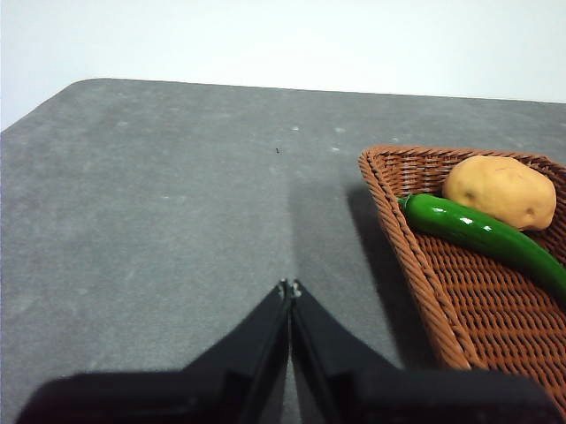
Prompt: If you stretched a string from pixel (x=443, y=157) straight to pixel (x=351, y=83), how long would it be?
A. 16.6 centimetres B. 40.1 centimetres C. 10.6 centimetres D. 25.8 centimetres
Response: B.

Prompt: Tell me how far into the scene pixel (x=495, y=242) sits, measured from the camera.
A. 31.4 centimetres B. 65.0 centimetres
Response: A.

Prompt: Give me the range from the camera to pixel (x=131, y=278).
A. 29.5 centimetres B. 18.6 centimetres C. 7.4 centimetres D. 11.8 centimetres
Response: A.

